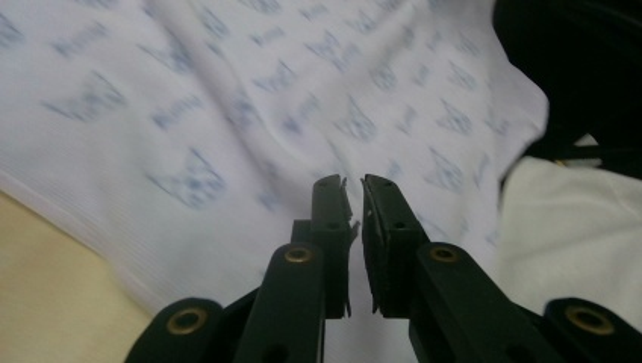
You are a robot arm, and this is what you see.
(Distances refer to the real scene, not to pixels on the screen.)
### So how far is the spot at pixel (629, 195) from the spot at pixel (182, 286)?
37.8 cm

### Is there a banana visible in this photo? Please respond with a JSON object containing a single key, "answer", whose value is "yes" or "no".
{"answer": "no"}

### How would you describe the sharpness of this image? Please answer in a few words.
Somewhat soft and blurry.

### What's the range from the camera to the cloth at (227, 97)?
17.6 cm

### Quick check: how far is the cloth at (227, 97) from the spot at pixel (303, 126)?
4.3 cm

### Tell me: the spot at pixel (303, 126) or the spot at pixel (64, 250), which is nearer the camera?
the spot at pixel (64, 250)

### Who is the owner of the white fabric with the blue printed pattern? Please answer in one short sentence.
The photo cannot show who owns the fabric.

